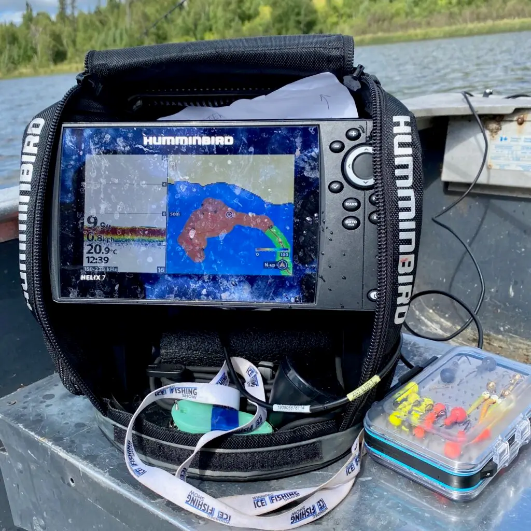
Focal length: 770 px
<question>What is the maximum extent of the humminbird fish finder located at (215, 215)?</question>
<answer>9.3 inches</answer>
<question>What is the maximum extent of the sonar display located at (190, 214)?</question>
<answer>6.0 inches</answer>
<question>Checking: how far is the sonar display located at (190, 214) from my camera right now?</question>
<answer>22.4 inches</answer>
